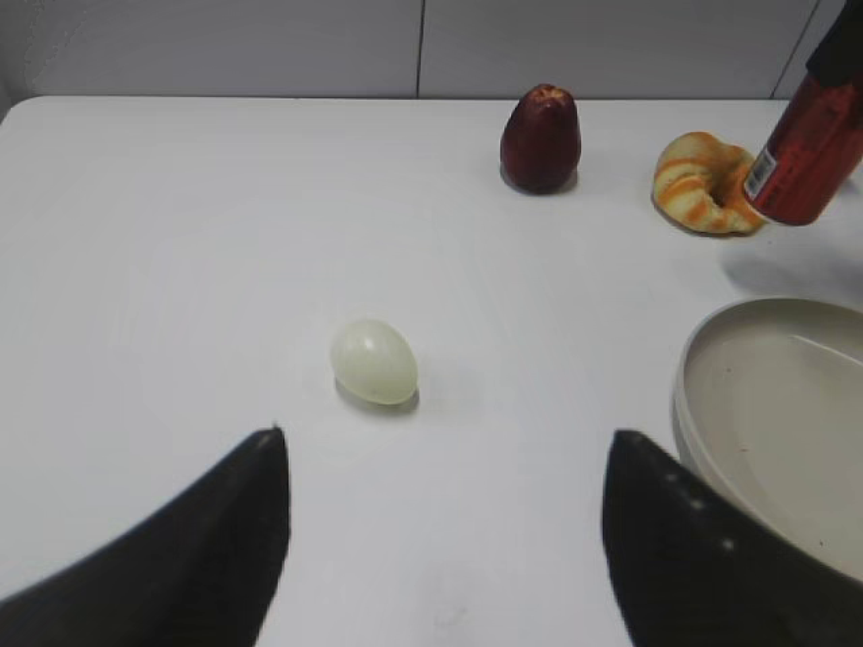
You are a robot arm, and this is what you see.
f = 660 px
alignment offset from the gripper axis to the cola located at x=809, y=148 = 9 inches to the right and 1 inch up
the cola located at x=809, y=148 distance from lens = 16 inches
